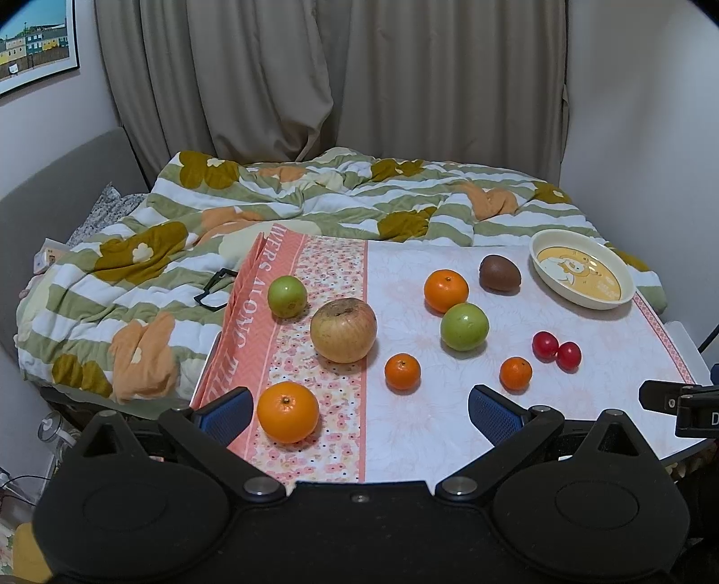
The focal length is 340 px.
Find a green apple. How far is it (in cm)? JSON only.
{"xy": [465, 325], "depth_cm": 35.5}
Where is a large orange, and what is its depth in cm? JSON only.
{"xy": [288, 410], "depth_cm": 28.5}
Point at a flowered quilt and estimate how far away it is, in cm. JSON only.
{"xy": [113, 323], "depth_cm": 70.8}
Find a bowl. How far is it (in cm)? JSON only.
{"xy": [583, 270], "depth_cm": 48.2}
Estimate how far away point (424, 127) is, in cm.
139.9
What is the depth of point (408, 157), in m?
1.521
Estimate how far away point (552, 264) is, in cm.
49.4
